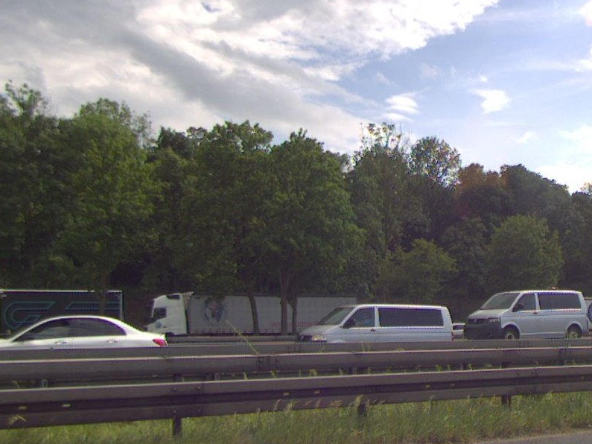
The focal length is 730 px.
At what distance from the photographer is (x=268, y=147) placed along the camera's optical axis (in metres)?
41.4

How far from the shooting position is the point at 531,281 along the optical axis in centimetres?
4688

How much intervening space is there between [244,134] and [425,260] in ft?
39.9

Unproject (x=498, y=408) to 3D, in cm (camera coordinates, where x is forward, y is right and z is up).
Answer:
(784, 225, -199)

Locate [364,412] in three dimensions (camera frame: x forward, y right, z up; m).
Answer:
(7.36, 0.70, -1.87)

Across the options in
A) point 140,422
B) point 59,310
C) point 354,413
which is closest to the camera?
point 354,413

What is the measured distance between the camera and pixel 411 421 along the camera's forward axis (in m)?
7.37

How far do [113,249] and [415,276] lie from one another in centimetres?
1595

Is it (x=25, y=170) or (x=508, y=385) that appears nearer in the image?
(x=508, y=385)

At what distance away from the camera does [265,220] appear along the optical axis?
3941 centimetres

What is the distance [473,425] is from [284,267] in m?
33.8

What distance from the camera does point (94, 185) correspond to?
124ft

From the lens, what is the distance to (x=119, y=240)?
3966cm

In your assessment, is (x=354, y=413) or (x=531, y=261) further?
(x=531, y=261)

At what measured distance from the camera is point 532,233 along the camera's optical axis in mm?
46730

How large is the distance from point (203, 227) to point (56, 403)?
35246 mm

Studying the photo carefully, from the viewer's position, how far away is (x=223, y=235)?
134ft

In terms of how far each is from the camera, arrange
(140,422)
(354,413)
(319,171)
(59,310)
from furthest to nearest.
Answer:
(59,310), (319,171), (140,422), (354,413)

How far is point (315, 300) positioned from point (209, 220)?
18.5 metres

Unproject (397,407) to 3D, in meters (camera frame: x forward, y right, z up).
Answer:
(7.86, 1.12, -1.96)

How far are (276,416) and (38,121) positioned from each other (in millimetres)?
60151

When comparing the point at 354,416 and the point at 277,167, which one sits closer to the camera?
the point at 354,416

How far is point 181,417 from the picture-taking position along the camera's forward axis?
825cm
